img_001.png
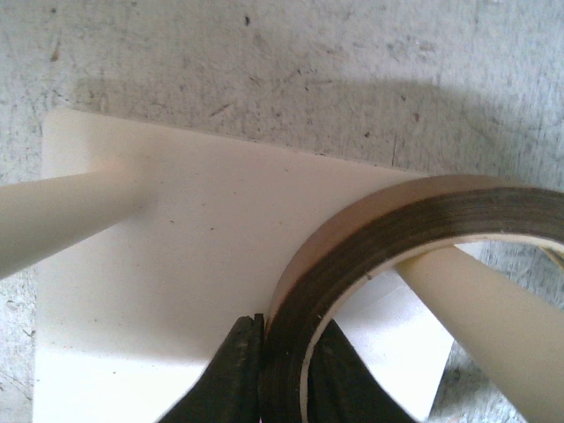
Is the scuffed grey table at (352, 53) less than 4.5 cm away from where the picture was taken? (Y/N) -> N
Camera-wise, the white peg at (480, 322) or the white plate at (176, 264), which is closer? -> the white peg
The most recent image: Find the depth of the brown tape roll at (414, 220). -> ~7.1 cm
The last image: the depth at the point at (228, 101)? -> ~9.9 cm
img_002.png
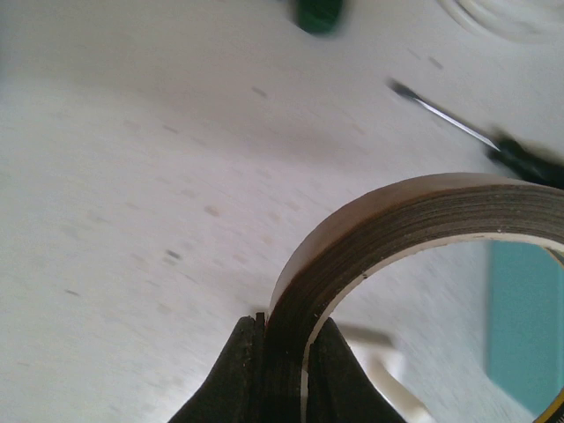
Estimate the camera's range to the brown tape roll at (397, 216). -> ~7.1 cm
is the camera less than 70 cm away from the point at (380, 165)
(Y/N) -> Y
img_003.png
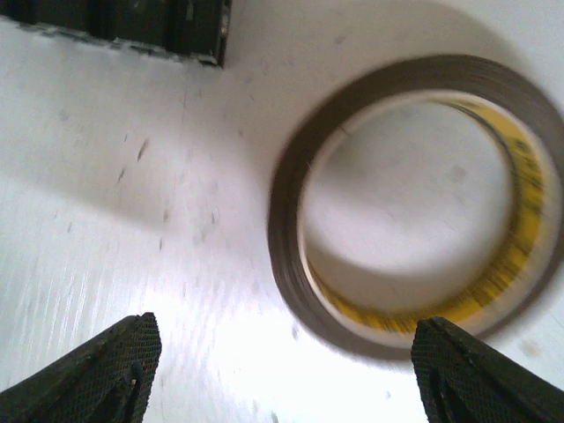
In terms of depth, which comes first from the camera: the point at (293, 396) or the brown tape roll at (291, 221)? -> the brown tape roll at (291, 221)
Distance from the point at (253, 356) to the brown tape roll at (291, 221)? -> ~5.9 cm
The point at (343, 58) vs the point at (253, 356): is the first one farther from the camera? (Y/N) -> N
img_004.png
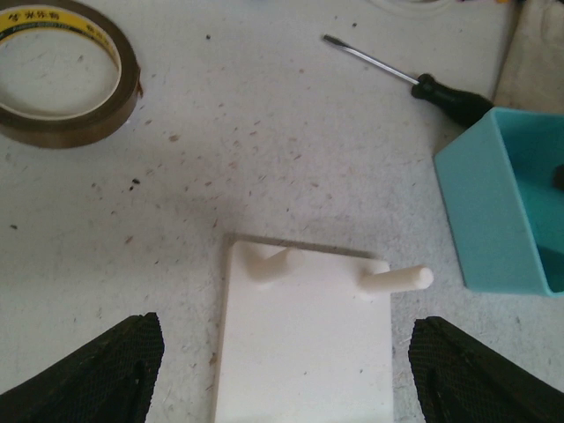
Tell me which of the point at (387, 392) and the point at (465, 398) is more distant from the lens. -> the point at (387, 392)
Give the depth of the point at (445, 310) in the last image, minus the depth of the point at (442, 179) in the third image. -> 16.0 cm
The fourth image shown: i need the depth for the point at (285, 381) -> ~20.8 cm
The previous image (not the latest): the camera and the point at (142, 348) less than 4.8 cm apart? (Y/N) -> N
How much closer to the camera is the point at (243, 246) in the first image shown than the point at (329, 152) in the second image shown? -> 17.4 cm
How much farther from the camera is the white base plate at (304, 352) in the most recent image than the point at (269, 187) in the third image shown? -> 9.6 cm
